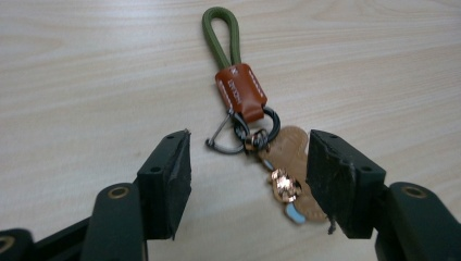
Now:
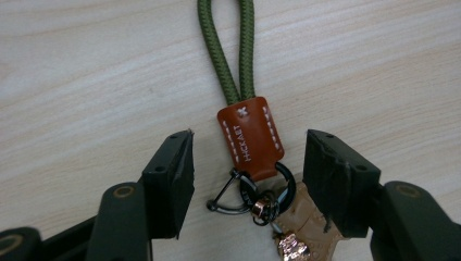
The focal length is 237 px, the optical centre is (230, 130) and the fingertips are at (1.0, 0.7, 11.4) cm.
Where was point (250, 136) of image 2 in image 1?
[240, 86]
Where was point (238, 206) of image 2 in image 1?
[233, 147]
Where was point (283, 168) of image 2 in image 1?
[269, 109]
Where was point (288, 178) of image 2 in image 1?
[274, 117]
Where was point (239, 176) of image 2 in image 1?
[233, 114]
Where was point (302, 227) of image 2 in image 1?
[290, 163]
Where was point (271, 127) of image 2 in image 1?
[256, 83]
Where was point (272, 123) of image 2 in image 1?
[256, 81]
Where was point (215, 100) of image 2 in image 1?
[213, 73]
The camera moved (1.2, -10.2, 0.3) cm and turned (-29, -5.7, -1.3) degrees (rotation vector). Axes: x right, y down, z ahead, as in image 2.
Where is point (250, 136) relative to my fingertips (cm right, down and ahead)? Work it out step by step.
Same point in image 1: (240, 86)
Lens distortion: small
With the camera's turn undone = (240, 86) rotated by (29, 5.7, 1.3) degrees = (273, -66)
Disparity in y = -66 − 136 = -202 px
Pixels from centre = -66 − 130 = -196 px
Depth = (focal length × move down − pixels from centre × move ahead) ÷ disparity = (237 × (-10.2) − (-196) × 0.3) ÷ (-202) = (-2417.4 − (-58.8)) ÷ (-202) = -2358.6 ÷ (-202) = 11.7 cm
Right of the camera = (x − centre x) × depth ÷ focal length = (250 − 230) × 11.7 ÷ 237 = 1.0 cm
Down from the camera = (y − centre y) × depth ÷ focal length = (136 − 130) × 11.7 ÷ 237 = 0.3 cm
Offset = (right, down, depth) − fingertips = (1.0, 0.3, 11.7) − (1.0, 0.7, 11.4) = (0.0, -0.4, 0.3) cm
Between the fingers? yes
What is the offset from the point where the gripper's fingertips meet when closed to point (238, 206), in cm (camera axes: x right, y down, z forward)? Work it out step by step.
Same point in image 1: (233, 147)
Lens distortion: small
With the camera's turn undone = (233, 147) rotated by (29, 5.7, 1.3) degrees = (260, 20)
Disparity in y = 20 − 206 = -186 px
Pixels from centre = 20 − 130 = -110 px
Depth = (focal length × move down − pixels from centre × move ahead) ÷ disparity = (237 × (-10.2) − (-110) × 0.3) ÷ (-186) = (-2417.4 − (-33)) ÷ (-186) = -2384.4 ÷ (-186) = 12.8 cm
Right of the camera = (x − centre x) × depth ÷ focal length = (238 − 230) × 12.8 ÷ 237 = 0.4 cm
Down from the camera = (y − centre y) × depth ÷ focal length = (206 − 130) × 12.8 ÷ 237 = 4.1 cm
Offset = (right, down, depth) − fingertips = (0.4, 4.1, 12.8) − (1.0, 0.7, 11.4) = (-0.6, 3.4, 1.4) cm
Between the fingers? no
